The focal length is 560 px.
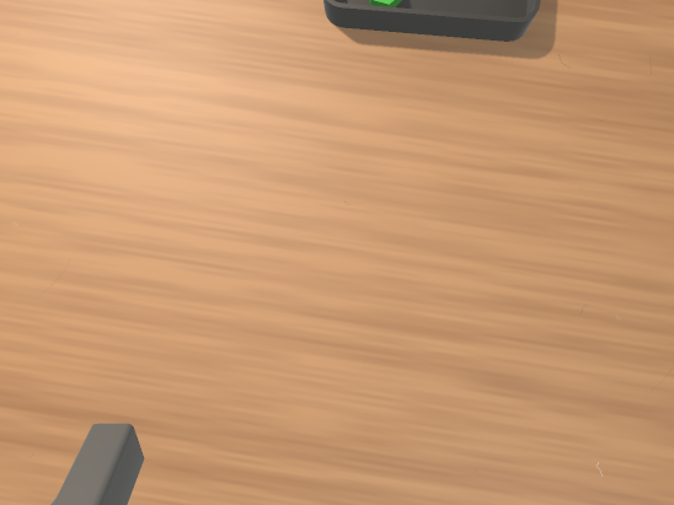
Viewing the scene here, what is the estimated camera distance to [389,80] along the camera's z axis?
0.281 meters

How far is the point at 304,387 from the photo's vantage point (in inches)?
10.65

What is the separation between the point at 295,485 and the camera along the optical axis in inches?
10.50

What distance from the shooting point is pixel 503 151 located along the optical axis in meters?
0.275

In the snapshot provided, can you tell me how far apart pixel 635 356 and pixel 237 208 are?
0.206 metres

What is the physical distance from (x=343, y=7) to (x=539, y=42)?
100mm

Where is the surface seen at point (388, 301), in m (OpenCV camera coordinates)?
(0.025, 0.024, 0.272)

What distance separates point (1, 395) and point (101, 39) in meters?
0.183

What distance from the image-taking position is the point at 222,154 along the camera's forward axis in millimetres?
283

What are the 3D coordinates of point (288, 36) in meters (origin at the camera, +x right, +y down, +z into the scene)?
(-0.024, -0.109, 0.286)

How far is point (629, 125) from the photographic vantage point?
272mm

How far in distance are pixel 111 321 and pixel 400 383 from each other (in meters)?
0.144

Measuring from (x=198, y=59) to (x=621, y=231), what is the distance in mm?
227

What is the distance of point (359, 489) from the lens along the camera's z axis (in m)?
0.265

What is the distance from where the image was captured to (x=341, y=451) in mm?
267

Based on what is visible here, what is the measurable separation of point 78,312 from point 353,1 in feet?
0.676

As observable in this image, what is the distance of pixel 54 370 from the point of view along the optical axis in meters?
0.278

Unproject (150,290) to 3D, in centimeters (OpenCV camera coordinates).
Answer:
(-9.1, 1.9, 27.9)
